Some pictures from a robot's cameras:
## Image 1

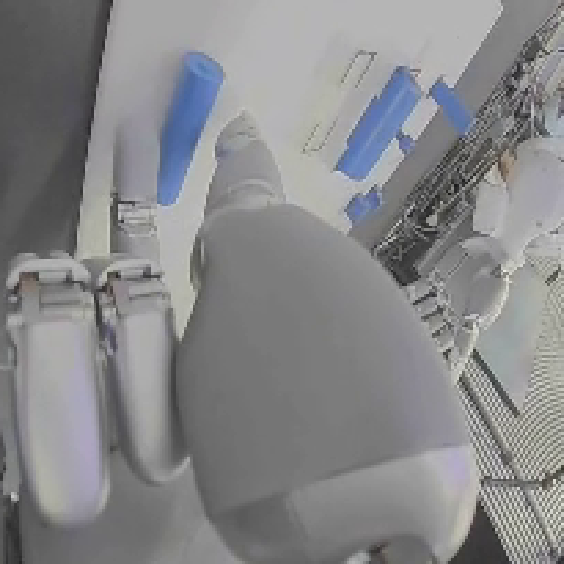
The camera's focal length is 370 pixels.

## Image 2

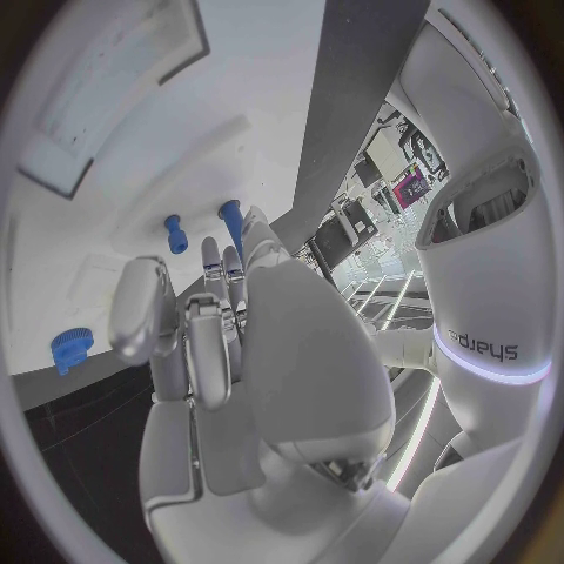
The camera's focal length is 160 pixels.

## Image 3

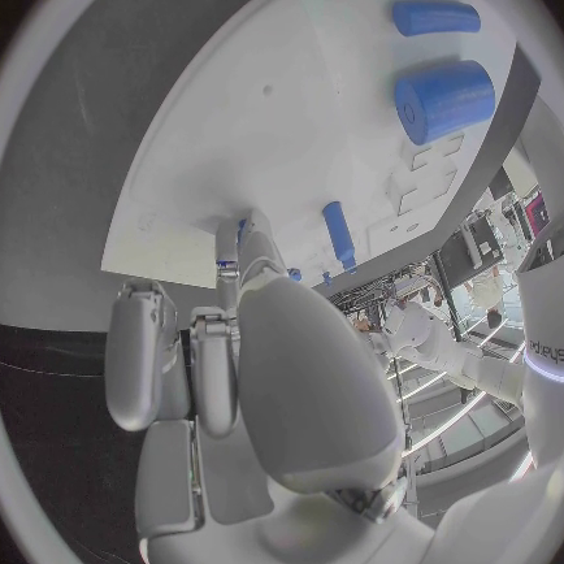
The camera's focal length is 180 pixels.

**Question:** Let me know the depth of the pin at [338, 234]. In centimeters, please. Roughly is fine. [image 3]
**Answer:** 13 centimetres

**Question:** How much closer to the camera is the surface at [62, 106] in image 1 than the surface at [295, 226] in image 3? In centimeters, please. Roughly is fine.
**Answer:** 7 centimetres

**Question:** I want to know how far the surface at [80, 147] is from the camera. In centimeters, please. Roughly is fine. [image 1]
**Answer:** 12 centimetres

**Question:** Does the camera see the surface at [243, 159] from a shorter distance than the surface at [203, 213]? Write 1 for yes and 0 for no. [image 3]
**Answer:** 1

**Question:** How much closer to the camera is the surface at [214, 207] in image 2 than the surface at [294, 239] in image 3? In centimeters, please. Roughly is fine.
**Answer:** 7 centimetres

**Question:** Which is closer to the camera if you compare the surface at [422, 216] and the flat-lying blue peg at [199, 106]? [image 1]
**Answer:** The flat-lying blue peg at [199, 106]

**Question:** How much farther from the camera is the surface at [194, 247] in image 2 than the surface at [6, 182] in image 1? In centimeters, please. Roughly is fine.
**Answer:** 5 centimetres

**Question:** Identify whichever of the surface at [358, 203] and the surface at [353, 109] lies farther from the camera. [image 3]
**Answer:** The surface at [358, 203]

